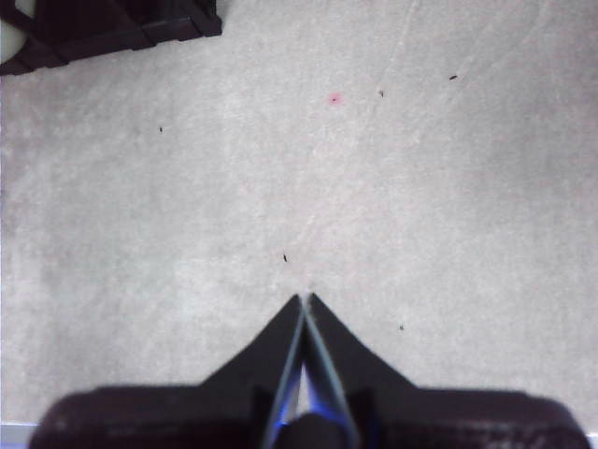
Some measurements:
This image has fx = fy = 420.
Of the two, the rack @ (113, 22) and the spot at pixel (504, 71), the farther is the rack @ (113, 22).
